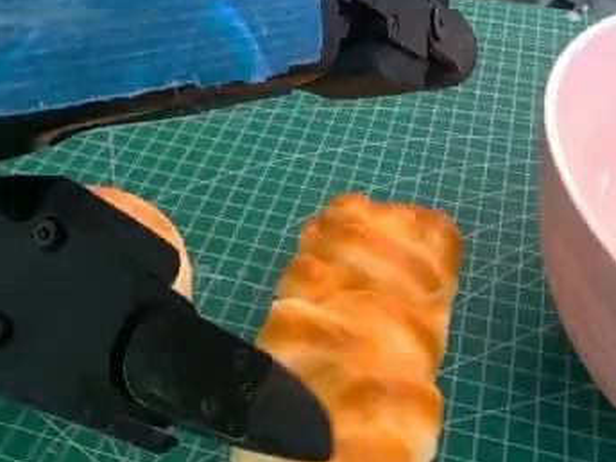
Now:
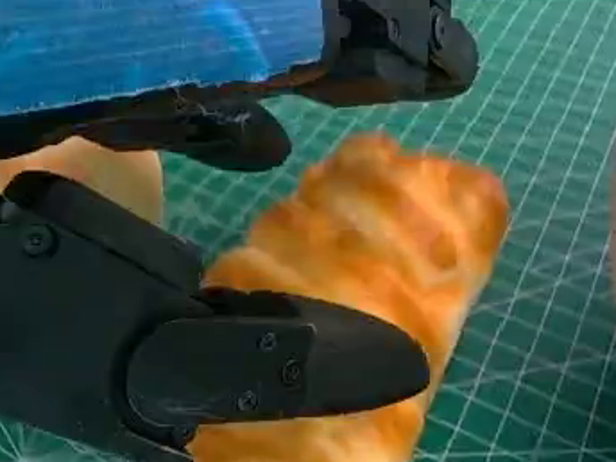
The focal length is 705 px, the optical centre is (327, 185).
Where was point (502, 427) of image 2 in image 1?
[482, 394]
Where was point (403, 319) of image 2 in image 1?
[417, 332]
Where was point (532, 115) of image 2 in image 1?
[445, 149]
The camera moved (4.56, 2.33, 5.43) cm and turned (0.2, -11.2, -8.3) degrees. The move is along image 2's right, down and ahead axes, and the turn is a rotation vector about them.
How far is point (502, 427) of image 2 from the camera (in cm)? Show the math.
Same point in image 1: (482, 394)
Lens distortion: small
With the camera's turn undone = (482, 394) rotated by (-0.2, 11.2, 8.3) degrees = (600, 441)
Disparity in x = 600 − 502 = 98 px
Pixels from centre = 600 − 327 = 273 px
Depth = (focal length × move right − pixels from centre × move ahead) ÷ disparity = (705 × 4.56 − 273 × 5.43) ÷ 98 = (3214.8 − 1482.39) ÷ 98 = 1732.41 ÷ 98 = 17.7 cm
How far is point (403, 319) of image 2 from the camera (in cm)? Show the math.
Same point in image 1: (417, 332)
Lens distortion: small
With the camera's turn undone = (417, 332) rotated by (-0.2, 11.2, 8.3) degrees = (538, 363)
Disparity in x = 538 − 403 = 135 px
Pixels from centre = 538 − 327 = 211 px
Depth = (focal length × move right − pixels from centre × move ahead) ÷ disparity = (705 × 4.56 − 211 × 5.43) ÷ 135 = (3214.8 − 1145.73) ÷ 135 = 2069.07 ÷ 135 = 15.3 cm
